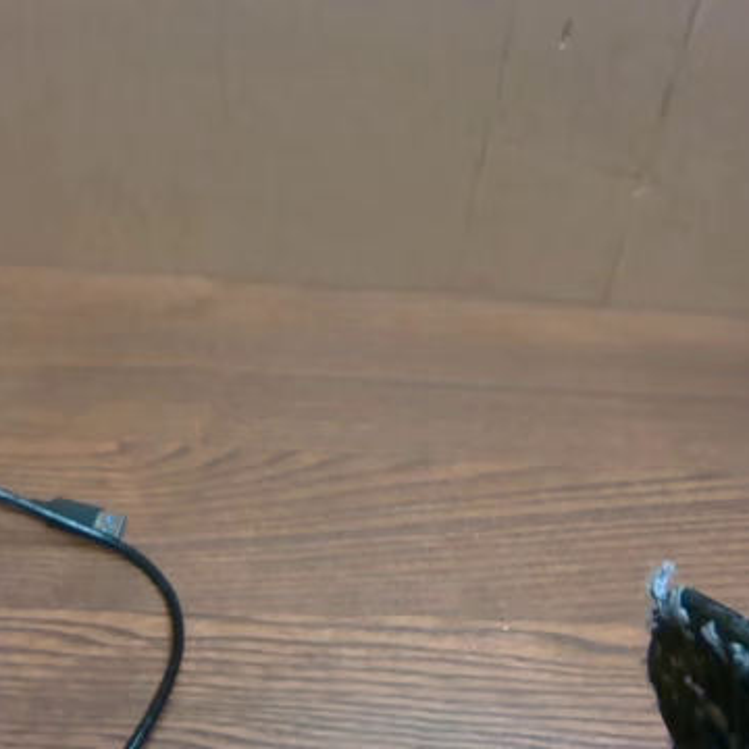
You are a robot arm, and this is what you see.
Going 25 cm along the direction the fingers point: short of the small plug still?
No
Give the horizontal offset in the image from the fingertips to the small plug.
Left 12.3 cm
